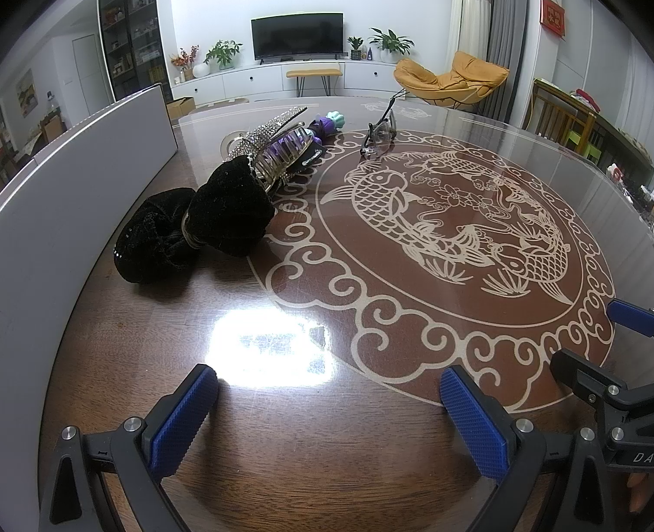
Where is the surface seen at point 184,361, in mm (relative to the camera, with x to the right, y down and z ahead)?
(-70, 45, 112)

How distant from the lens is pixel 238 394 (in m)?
0.102

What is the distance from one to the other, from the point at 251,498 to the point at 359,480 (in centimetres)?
4.4

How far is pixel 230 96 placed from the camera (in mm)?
2216

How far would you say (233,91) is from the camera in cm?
218.3

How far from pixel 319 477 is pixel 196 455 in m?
0.053

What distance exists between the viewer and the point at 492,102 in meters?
1.769

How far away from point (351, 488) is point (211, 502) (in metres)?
0.058

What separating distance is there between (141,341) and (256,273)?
7.8 cm

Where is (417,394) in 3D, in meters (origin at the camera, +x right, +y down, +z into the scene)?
(0.040, 0.055, 0.101)

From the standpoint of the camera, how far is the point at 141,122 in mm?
208

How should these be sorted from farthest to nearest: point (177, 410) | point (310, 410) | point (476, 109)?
point (476, 109) → point (310, 410) → point (177, 410)

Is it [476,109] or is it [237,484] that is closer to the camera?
[237,484]

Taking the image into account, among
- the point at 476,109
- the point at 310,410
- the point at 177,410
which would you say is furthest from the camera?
the point at 476,109

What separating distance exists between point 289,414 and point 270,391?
0.013m

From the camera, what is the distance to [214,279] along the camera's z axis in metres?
0.145

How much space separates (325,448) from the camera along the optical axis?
87 millimetres

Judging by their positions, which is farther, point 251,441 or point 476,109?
point 476,109

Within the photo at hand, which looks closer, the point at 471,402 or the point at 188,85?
the point at 471,402

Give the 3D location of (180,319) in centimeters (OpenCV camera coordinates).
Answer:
(-7.9, 2.8, 12.7)

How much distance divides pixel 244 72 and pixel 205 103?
543 millimetres

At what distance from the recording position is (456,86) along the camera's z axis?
54.94 inches

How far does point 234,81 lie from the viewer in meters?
2.104
